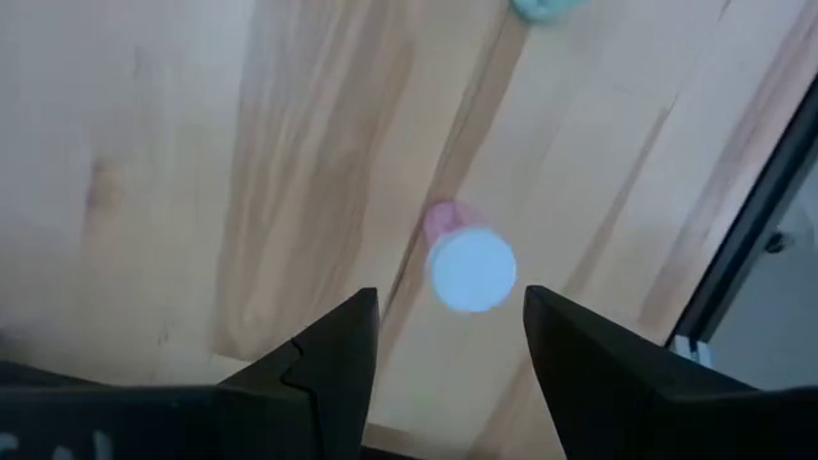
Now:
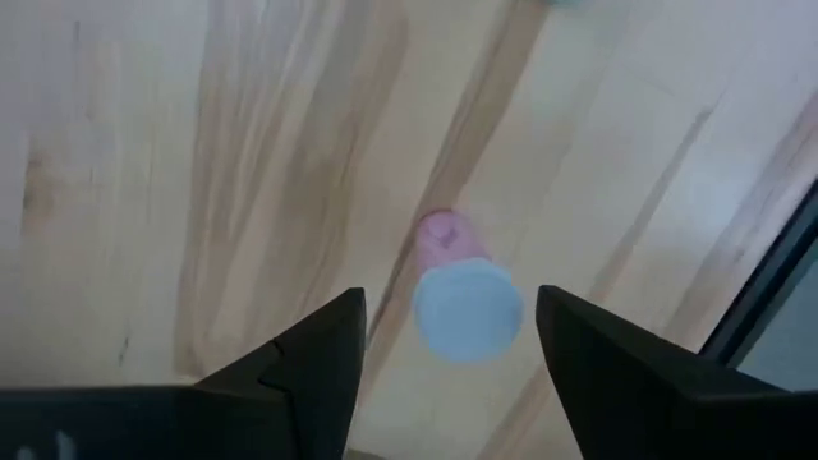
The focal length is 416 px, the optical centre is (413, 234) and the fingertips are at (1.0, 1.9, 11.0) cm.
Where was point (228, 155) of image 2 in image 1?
[262, 155]
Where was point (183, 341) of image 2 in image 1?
[219, 324]
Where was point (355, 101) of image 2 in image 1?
[372, 106]
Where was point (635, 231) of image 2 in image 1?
[613, 215]
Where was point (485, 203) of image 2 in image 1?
[482, 195]
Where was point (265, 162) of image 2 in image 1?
[294, 161]
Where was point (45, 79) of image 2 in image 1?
[109, 97]
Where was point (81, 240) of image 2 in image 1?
[133, 235]
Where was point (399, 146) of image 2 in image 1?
[408, 145]
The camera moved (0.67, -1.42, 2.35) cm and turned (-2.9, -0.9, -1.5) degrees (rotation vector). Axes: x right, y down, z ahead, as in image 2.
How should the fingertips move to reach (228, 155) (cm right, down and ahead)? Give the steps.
Same point in image 1: (262, 155)
Lens distortion: small
Corrected for the turn = (262, 155) rotated by (2.9, 0.9, 1.5) degrees = (270, 130)
Shift in x = 270 - 228 = 42 px
Pixels from centre = 270 - 413 = -143 px
Depth = (focal length · move right - pixels from centre · move ahead) / shift = (416 · 0.67 - (-143) · 2.35) / 42 = (278.72 - (-336.05)) / 42 = 614.77 / 42 = 14.6 cm
Right of the camera = (x - centre x) · depth / focal length = (228 - 413) · 14.6 / 416 = -6.5 cm
Down from the camera = (y - centre y) · depth / focal length = (155 - 234) · 14.6 / 416 = -2.8 cm
Offset = (right, down, depth) - fingertips = (-6.5, -2.8, 14.6) - (1.0, 1.9, 11.0) = (-7.5, -4.7, 3.6) cm
If I closed now, would that point be between the fingertips? no
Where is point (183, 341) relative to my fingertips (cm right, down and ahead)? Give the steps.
Same point in image 1: (219, 324)
Lens distortion: small
Corrected for the turn = (219, 324) rotated by (2.9, 0.9, 1.5) degrees = (227, 297)
Shift in x = 227 - 183 = 44 px
Pixels from centre = 227 - 413 = -186 px
Depth = (focal length · move right - pixels from centre · move ahead) / shift = (416 · 0.67 - (-186) · 2.35) / 44 = (278.72 - (-437.1)) / 44 = 715.82 / 44 = 16.3 cm
Right of the camera = (x - centre x) · depth / focal length = (183 - 413) · 16.3 / 416 = -9.0 cm
Down from the camera = (y - centre y) · depth / focal length = (341 - 234) · 16.3 / 416 = 4.2 cm
Offset = (right, down, depth) - fingertips = (-9.0, 4.2, 16.3) - (1.0, 1.9, 11.0) = (-10.0, 2.3, 5.3) cm
If I closed now, would that point be between the fingertips? no
